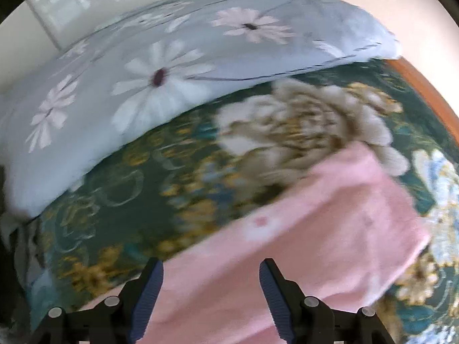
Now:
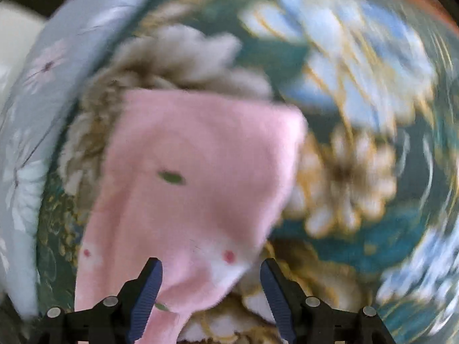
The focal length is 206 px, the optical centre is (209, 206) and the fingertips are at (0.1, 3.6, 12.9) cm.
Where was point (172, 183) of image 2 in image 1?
[367, 229]
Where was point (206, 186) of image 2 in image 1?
[380, 243]
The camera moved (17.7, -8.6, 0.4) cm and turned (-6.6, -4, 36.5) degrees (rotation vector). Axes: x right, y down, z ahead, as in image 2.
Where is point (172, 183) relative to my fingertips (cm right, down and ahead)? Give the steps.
In image 1: (367, 229)
Lens distortion: too large to triangulate
Estimated depth ≈ 15.0 cm
Right of the camera = (x - centre x) * depth / focal length = (172 - 209) * 15.0 / 206 = -2.7 cm
Down from the camera = (y - centre y) * depth / focal length = (183 - 206) * 15.0 / 206 = -1.7 cm
Offset = (right, down, depth) - fingertips = (-2.7, -1.7, 15.0) - (0.1, 3.6, 12.9) = (-2.8, -5.3, 2.1) cm
Between the fingers? no
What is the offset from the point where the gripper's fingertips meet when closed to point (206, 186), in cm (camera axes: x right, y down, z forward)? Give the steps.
In image 1: (380, 243)
Lens distortion: too large to triangulate
Estimated depth ≈ 14.1 cm
Right of the camera = (x - centre x) * depth / focal length = (206 - 209) * 14.1 / 206 = -0.2 cm
Down from the camera = (y - centre y) * depth / focal length = (186 - 206) * 14.1 / 206 = -1.4 cm
Offset = (right, down, depth) - fingertips = (-0.2, -1.4, 14.1) - (0.1, 3.6, 12.9) = (-0.3, -5.0, 1.2) cm
Between the fingers? no
